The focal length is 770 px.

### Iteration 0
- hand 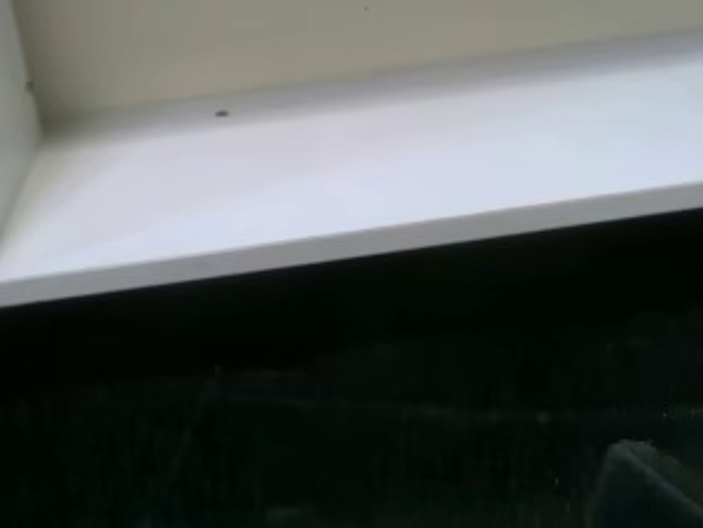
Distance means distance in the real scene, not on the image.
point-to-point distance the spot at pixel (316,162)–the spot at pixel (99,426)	164 mm.
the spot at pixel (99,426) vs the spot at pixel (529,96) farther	The spot at pixel (529,96).
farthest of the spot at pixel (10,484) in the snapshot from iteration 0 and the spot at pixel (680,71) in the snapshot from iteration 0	The spot at pixel (680,71) in the snapshot from iteration 0.
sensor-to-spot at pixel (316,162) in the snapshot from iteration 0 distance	377 mm.

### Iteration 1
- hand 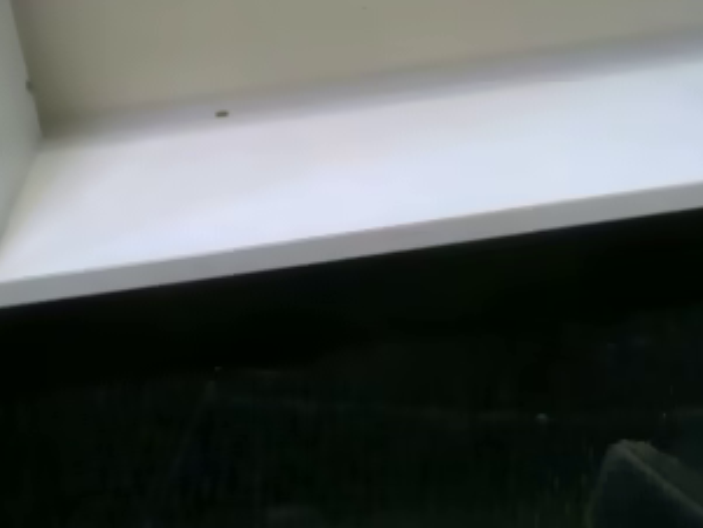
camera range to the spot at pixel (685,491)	90 mm.
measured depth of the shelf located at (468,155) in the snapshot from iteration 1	376 mm.
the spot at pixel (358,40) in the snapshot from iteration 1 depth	470 mm.
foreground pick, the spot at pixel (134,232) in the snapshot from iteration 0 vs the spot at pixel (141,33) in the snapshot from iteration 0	The spot at pixel (134,232) in the snapshot from iteration 0.
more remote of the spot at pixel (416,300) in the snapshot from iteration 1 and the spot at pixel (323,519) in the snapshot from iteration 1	The spot at pixel (416,300) in the snapshot from iteration 1.
